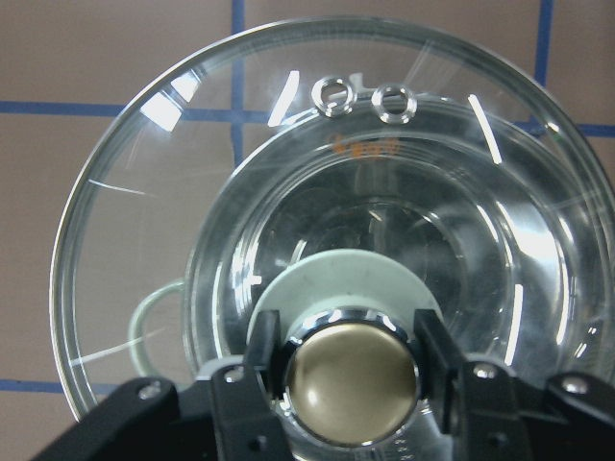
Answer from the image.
If you measured from the camera, how much farther would the spot at pixel (597,244) be than the spot at pixel (309,298)? Measure in mm. Leave out the unit. 39
Does the spot at pixel (63,241) lie beyond 400 mm of the camera? no
How far is the spot at pixel (146,214) from where the picture was taken? Measure in mm. Leave out the unit. 351
How far from the camera would you say the spot at pixel (64,336) is? Measure in mm. Leave out the unit. 190
Roughly how far is the spot at pixel (309,298) from the spot at pixel (597,244) in the actual scene? Measure in mm. Leave out the unit. 129
the depth at the spot at pixel (553,388)? Measure in mm. Leave out the unit. 104
From the camera, how far is the spot at pixel (181,49)? Measure in mm. Leave out the unit. 360
